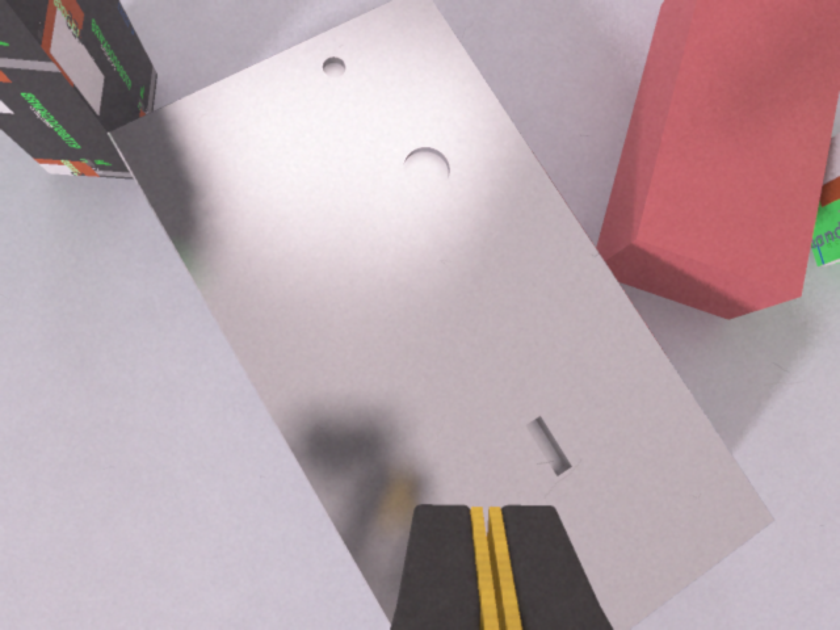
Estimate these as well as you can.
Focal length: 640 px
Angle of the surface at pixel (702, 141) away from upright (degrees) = 90
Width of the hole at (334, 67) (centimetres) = 0.7
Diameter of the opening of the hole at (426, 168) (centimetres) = 1.4
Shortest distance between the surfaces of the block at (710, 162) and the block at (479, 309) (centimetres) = 1.5
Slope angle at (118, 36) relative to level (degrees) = 90
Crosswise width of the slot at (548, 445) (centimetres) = 0.5
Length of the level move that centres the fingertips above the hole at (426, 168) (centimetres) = 9.2
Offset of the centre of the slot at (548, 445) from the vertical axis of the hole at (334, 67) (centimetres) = 12.6
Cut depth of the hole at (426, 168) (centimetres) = 0.3
